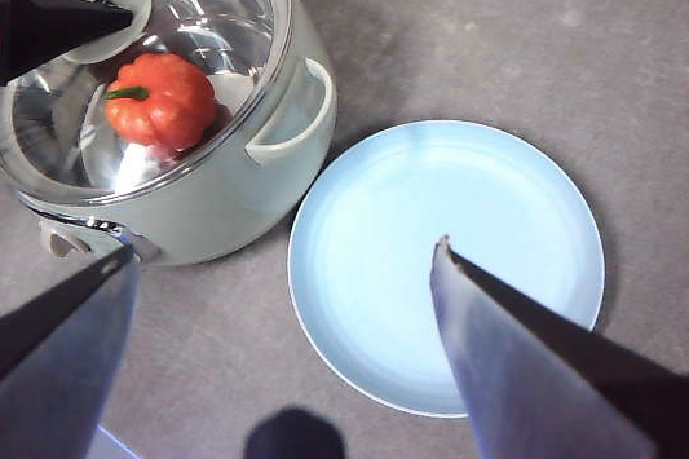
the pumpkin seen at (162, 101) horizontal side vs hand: left
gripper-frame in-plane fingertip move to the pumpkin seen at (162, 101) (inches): left: 3.4, down: 1.8
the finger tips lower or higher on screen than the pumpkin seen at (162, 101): lower
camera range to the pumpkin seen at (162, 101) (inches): 16.1
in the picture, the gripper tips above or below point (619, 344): above
